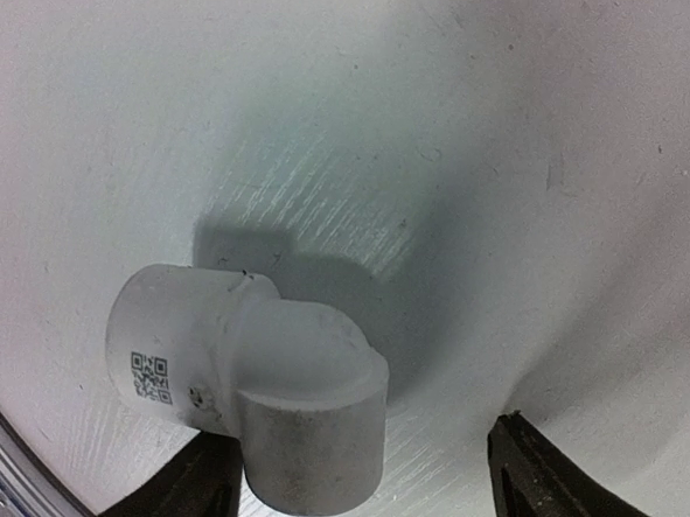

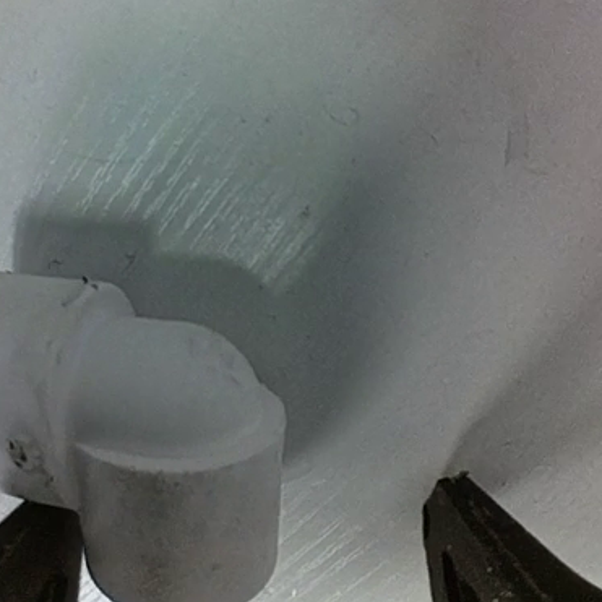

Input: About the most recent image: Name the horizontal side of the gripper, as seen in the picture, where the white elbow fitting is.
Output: Left
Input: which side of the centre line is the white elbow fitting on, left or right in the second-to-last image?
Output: Left
